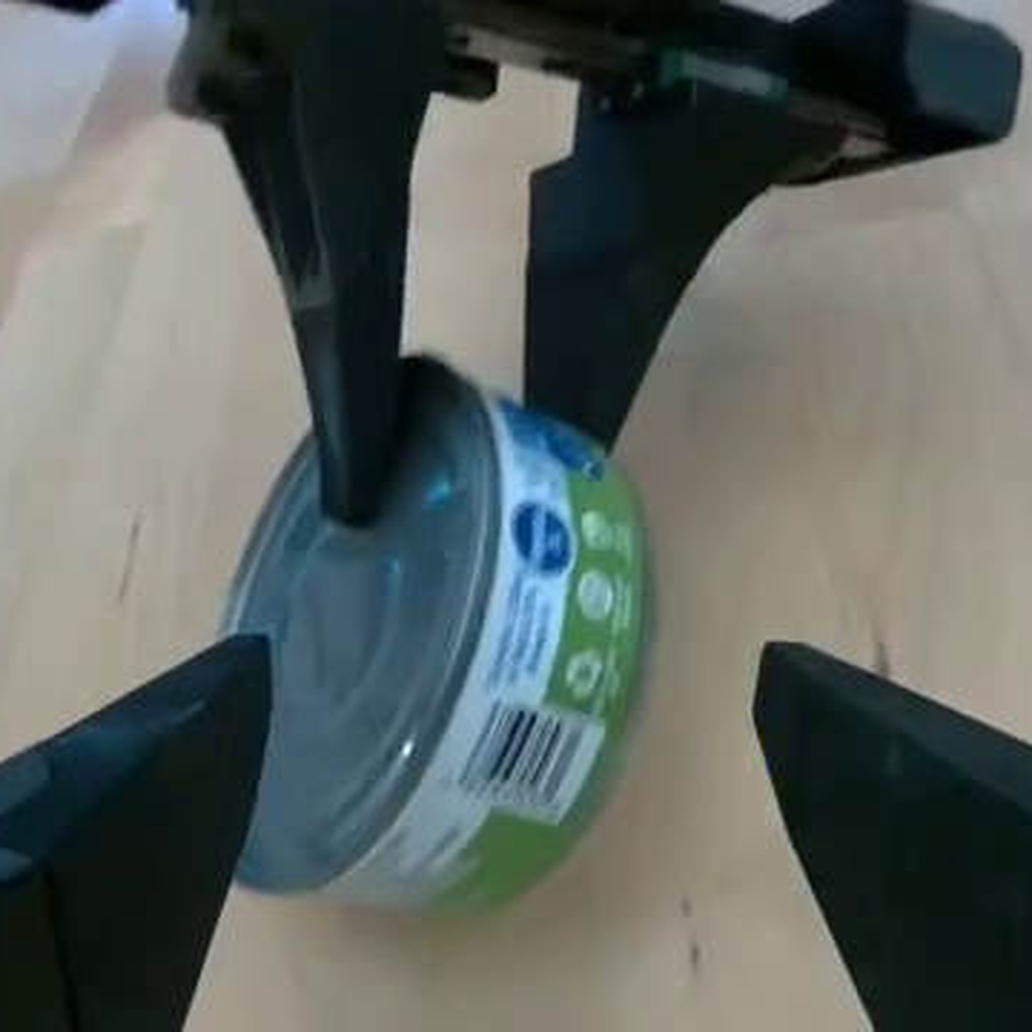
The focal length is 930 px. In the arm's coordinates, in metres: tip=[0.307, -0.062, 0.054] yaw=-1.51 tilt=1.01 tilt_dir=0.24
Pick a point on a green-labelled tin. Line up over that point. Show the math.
Green-labelled tin: pixel (451, 617)
Spot straight below the gripper: (536, 730)
Gap right in the picture ≈ -0.008 m
Gap up in the picture ≈ 0.012 m
Picture right, in the arm's axes = (cos(yaw), sin(yaw)) = (cos(-1.51), sin(-1.51)) = (0.061, -0.998)
Picture up, in the arm's axes = (-sin(yaw), cos(yaw)) = (0.998, 0.061)
Move = gap right * picture right + gap up * picture up = -0.008 * (0.061, -0.998) + 0.012 * (0.998, 0.061) = (0.011, 0.009) m
Goal = tip + move = (0.307, -0.062) + (0.011, 0.009) = (0.318, -0.053) m
Distance to move = sqrt(0.011^2 + 0.009^2) = 0.014 m
Lined up before moving (within 0.02 m)? 0.014 < 0.02, so yes
